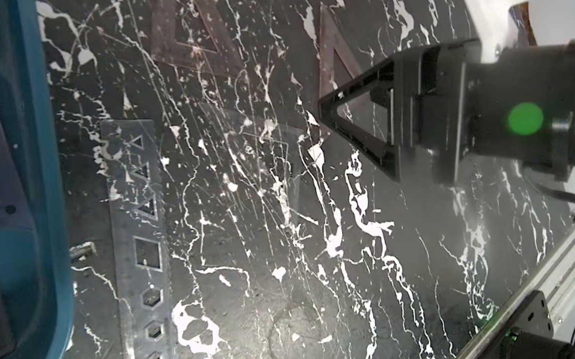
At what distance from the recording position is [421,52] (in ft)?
0.559

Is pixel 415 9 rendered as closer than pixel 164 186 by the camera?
No

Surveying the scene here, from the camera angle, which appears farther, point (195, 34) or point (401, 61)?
point (195, 34)

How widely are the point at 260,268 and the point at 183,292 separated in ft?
0.187

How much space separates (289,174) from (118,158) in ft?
0.395

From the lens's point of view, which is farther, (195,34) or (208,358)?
(195,34)

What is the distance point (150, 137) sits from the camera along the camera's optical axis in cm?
24.1

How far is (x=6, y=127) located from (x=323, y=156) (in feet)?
0.683

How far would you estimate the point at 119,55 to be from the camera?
0.791 ft

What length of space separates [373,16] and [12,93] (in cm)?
29.7

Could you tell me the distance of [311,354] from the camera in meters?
0.273

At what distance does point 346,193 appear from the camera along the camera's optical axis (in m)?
0.307

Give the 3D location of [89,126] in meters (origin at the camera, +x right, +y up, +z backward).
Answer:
(-0.120, 0.030, -0.228)

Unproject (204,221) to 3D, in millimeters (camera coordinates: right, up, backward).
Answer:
(-57, -29, -251)

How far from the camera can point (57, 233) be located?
15.9 cm

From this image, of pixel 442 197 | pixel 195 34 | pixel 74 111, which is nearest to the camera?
pixel 74 111

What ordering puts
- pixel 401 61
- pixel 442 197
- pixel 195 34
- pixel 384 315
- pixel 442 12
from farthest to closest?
pixel 442 12 → pixel 442 197 → pixel 384 315 → pixel 195 34 → pixel 401 61

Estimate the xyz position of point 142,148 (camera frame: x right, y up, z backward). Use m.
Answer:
(-0.094, 0.018, -0.238)

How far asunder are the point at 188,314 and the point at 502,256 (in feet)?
1.258

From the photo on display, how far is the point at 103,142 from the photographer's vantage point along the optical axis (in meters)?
0.230

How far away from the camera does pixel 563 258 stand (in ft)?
1.554

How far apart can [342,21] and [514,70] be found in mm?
197

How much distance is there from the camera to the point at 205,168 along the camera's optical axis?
0.256 meters
